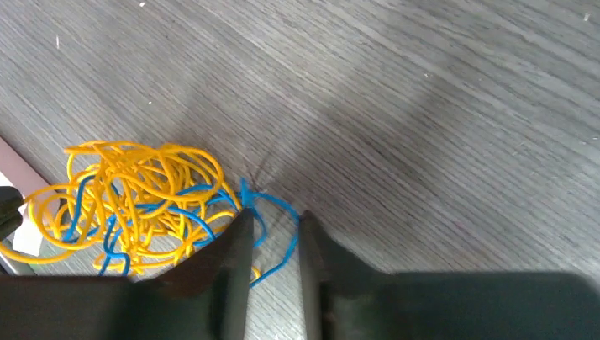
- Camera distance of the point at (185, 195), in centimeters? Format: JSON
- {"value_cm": 15.0}
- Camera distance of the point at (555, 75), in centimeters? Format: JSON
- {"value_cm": 10.9}
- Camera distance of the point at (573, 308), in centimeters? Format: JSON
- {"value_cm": 3.3}
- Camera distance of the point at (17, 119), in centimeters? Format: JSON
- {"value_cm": 22.9}
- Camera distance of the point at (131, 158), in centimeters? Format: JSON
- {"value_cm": 14.5}
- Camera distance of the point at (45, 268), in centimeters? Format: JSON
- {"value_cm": 25.1}
